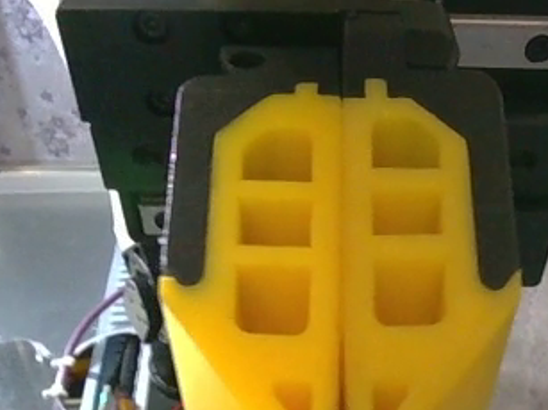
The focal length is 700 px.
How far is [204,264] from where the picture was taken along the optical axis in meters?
0.10

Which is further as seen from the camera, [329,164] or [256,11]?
[256,11]

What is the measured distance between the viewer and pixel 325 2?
0.13 m

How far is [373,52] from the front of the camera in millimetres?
118

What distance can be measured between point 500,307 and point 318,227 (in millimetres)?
28

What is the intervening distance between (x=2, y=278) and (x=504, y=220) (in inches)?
24.03

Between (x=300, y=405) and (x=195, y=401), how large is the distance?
0.065ft

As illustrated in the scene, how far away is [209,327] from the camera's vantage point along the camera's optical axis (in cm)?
9.4

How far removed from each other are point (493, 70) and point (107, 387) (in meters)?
0.45

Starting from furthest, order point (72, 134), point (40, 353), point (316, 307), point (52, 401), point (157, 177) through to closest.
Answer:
point (72, 134) → point (40, 353) → point (52, 401) → point (157, 177) → point (316, 307)

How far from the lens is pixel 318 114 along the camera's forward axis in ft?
0.36

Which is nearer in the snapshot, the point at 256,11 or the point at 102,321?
the point at 256,11

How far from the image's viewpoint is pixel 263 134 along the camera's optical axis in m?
0.11

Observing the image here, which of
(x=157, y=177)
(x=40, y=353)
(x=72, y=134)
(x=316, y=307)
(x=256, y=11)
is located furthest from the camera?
(x=72, y=134)

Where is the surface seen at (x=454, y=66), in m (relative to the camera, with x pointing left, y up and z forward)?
(-0.030, 0.023, 0.117)

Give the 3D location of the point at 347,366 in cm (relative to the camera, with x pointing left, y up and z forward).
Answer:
(-1.0, -2.1, 9.0)

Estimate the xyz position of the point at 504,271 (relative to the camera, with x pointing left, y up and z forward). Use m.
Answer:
(-0.032, -0.009, 0.095)

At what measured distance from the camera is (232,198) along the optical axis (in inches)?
4.08

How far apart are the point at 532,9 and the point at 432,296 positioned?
6.9 centimetres

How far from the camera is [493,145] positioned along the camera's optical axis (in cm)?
10.7

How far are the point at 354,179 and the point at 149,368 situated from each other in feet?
1.50

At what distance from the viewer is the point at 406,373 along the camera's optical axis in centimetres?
8.9

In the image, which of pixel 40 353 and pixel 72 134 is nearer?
pixel 40 353
